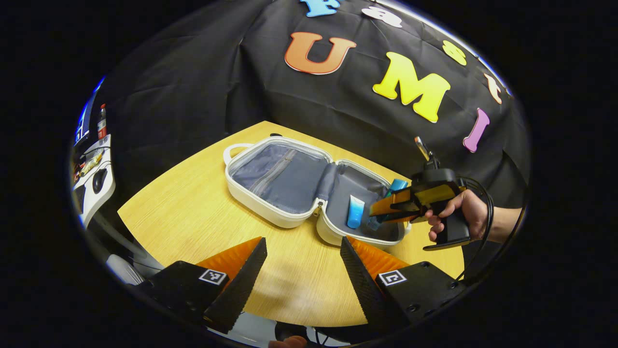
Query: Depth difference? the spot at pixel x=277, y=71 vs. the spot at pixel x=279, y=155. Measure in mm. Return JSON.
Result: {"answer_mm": 128}
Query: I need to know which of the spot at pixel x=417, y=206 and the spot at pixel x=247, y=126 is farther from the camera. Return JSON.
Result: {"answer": "spot at pixel x=247, y=126"}
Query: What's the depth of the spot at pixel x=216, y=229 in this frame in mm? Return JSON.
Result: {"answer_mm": 220}
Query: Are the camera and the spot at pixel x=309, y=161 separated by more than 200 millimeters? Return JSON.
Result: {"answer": true}
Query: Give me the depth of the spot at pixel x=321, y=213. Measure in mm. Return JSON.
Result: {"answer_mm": 262}
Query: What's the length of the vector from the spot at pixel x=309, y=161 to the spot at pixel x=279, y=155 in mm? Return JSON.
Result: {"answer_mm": 84}
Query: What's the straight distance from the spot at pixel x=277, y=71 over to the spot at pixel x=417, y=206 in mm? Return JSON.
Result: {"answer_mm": 742}
